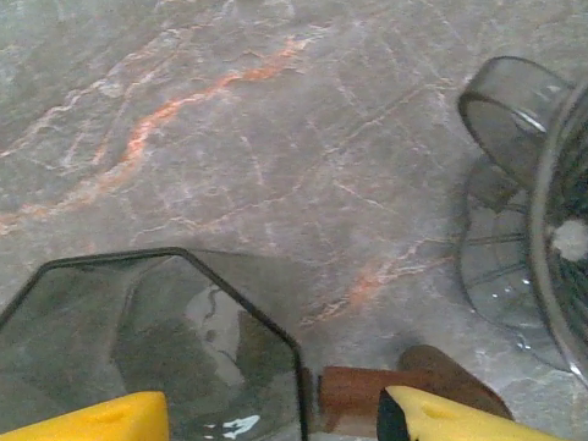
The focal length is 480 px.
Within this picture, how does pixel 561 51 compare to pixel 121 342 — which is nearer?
pixel 121 342

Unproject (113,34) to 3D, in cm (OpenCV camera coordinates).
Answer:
(-7.9, -8.1, 20.6)

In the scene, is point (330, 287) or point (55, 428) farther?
point (330, 287)

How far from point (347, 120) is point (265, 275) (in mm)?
72

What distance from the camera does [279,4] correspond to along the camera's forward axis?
20.4cm

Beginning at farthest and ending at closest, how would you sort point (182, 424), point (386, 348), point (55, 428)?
point (386, 348), point (182, 424), point (55, 428)

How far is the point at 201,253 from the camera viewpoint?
0.199 m

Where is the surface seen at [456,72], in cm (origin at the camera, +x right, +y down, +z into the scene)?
(6.5, -6.0, 19.9)

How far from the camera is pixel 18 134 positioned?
20.5 centimetres

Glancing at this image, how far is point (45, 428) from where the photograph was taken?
0.072 metres

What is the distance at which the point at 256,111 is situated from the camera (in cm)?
20.2

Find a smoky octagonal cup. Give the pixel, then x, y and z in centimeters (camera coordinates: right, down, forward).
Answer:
(138, 369), at (-3.4, 3.2, 10.1)

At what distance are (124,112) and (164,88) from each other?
0.80 inches

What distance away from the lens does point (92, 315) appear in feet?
0.336

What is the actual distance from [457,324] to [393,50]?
114 mm

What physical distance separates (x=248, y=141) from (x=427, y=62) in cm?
7.9

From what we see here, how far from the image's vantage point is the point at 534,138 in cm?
12.6

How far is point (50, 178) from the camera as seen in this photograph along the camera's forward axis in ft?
0.667
